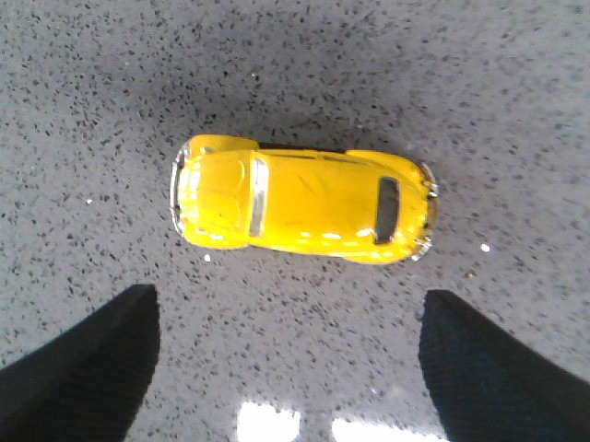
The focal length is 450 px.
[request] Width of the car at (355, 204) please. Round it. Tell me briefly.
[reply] Width-wise, the car at (355, 204) comes in at 4 centimetres.
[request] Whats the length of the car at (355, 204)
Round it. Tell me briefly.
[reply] In real life, the car at (355, 204) is about 11 centimetres long.
